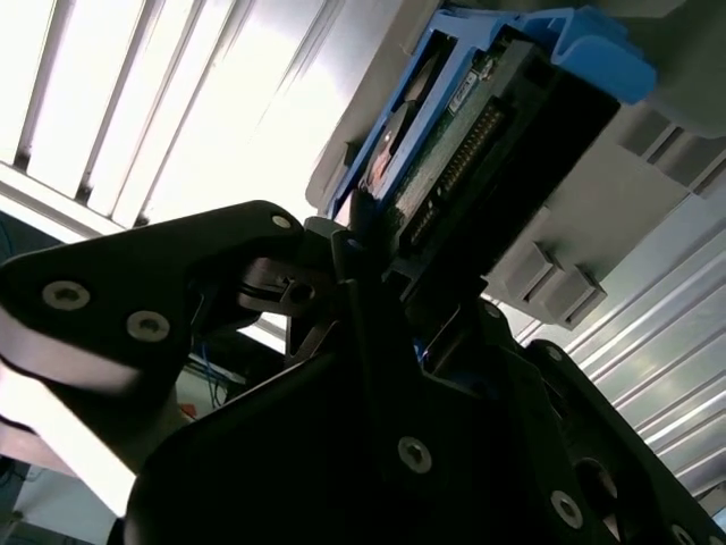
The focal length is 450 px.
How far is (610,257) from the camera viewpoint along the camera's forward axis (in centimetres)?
29.9

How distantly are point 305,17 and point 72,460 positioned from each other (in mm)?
235

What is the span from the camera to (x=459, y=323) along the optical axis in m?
0.12

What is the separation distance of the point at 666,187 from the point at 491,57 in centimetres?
21.8

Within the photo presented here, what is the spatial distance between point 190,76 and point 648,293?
33.7cm

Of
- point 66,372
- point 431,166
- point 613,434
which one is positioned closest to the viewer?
point 66,372

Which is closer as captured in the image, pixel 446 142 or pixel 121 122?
pixel 446 142

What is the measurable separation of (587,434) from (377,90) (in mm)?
203

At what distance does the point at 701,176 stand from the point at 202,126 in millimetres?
288

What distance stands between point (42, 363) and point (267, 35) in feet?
0.74

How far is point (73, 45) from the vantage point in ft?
0.81

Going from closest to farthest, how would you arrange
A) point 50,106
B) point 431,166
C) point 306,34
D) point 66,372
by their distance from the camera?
1. point 66,372
2. point 431,166
3. point 306,34
4. point 50,106

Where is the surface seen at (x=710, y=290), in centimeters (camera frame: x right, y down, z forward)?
(25.0, 1.4, 31.8)

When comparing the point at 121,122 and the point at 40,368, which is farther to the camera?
the point at 121,122

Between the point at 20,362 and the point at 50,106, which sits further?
the point at 50,106

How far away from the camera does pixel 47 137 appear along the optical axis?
0.902 feet

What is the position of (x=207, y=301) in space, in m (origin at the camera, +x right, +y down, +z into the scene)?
(-0.034, 0.007, 0.100)

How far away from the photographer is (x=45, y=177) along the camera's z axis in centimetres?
28.9

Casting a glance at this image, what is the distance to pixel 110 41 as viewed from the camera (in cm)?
24.6

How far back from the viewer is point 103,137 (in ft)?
0.90

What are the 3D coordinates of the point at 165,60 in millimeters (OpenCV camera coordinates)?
(-111, -118, 250)

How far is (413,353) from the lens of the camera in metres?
0.09

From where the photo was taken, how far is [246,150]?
0.28 meters
